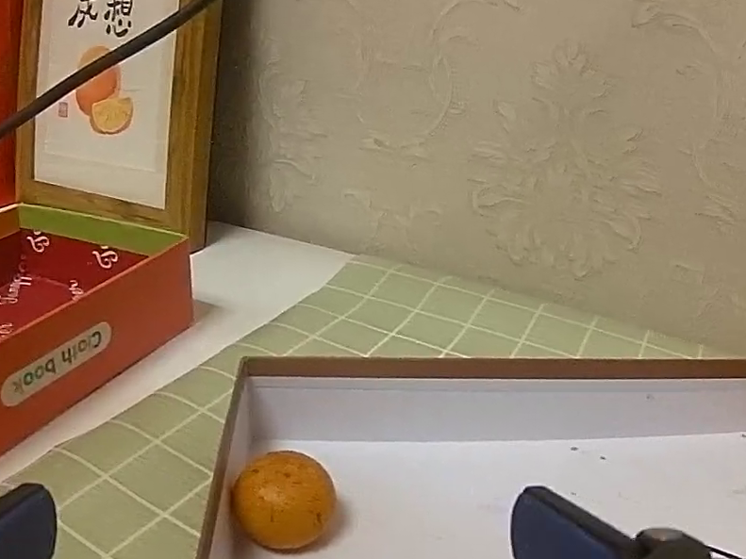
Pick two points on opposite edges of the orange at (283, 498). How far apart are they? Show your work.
Real size ~ 4.1 cm
Opposite edges: (283, 450), (283, 553)
Size in the image = 553 - 450 = 103 px
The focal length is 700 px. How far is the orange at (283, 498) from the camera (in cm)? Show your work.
Distance = focal length * real size / size in the image = 700 * 4.1 / 103 = 27.9 cm
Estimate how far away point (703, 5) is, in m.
0.358
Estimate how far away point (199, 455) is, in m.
0.330
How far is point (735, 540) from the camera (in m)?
0.260
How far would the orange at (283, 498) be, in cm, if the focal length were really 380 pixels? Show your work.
Distance = focal length * real size / size in the image = 380 * 4.1 / 103 = 15.1 cm
